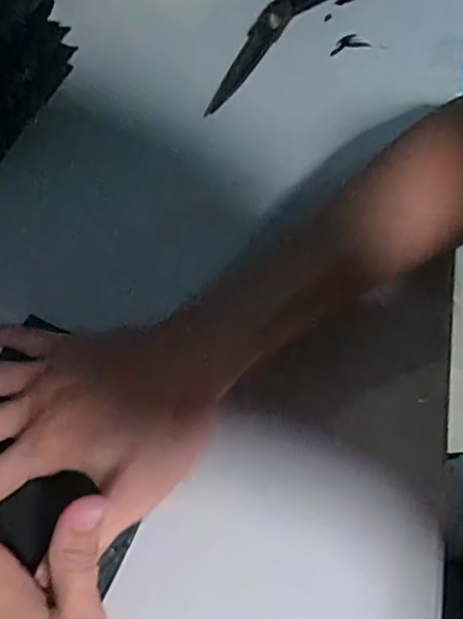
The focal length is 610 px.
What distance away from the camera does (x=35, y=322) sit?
0.385m

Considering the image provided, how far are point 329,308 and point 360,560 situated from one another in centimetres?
13.6

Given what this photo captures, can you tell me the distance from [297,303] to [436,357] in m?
0.085

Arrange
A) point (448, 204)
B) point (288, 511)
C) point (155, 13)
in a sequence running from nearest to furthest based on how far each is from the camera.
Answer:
point (288, 511)
point (448, 204)
point (155, 13)

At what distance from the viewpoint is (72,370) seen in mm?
330

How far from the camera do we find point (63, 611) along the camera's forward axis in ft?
0.848

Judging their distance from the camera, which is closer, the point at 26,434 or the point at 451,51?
the point at 26,434

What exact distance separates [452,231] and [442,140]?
0.053m

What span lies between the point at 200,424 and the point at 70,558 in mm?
87

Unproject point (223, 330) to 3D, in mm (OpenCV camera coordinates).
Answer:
(-5, 12, 363)

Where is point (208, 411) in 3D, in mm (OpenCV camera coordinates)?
(-12, 52, 317)

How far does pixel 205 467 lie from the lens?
30.8 centimetres

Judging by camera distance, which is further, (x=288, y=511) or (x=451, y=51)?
(x=451, y=51)

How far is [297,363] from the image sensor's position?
0.354m

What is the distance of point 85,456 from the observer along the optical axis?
0.302 meters

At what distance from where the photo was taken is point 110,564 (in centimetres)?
30.0

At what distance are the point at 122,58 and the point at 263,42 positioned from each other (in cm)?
18.5

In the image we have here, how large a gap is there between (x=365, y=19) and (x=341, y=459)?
0.424 metres

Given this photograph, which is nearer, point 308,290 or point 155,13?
point 308,290

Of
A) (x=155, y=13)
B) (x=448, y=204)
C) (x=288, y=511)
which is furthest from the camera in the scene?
(x=155, y=13)

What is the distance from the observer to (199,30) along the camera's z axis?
591 mm

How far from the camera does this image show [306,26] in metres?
0.522

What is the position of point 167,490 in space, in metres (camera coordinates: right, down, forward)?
(-0.031, 0.088, 0.299)
